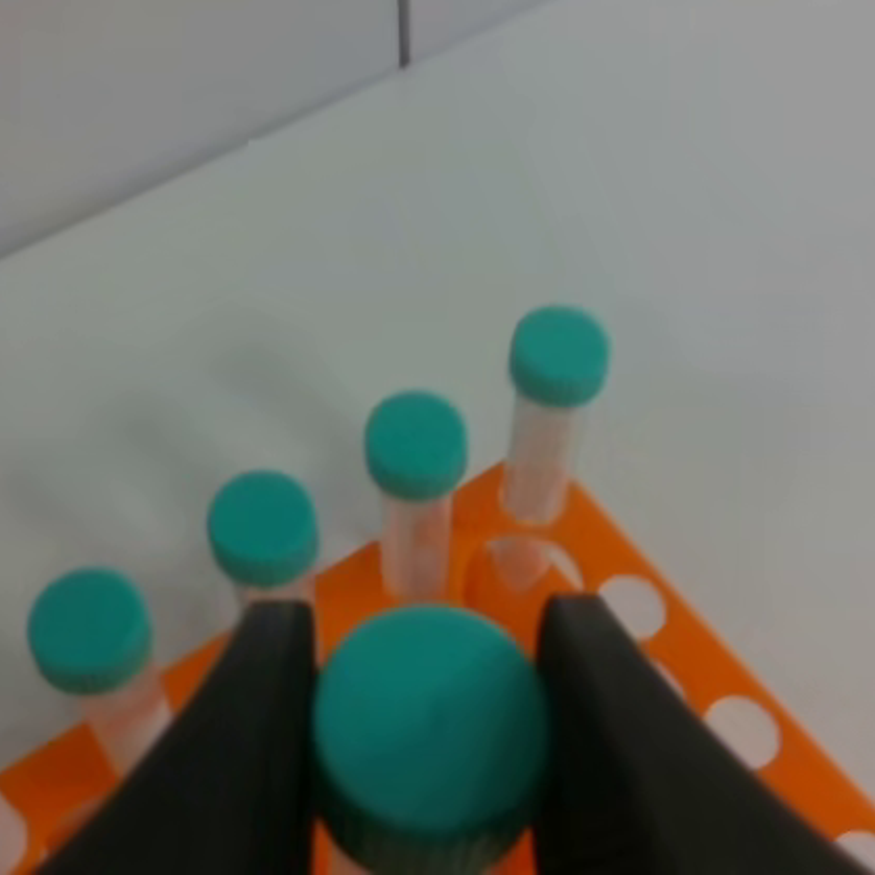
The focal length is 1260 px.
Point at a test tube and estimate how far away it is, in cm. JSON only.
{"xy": [424, 740], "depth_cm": 10.4}
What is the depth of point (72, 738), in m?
0.325
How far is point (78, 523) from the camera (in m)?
0.390
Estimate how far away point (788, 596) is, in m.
0.371
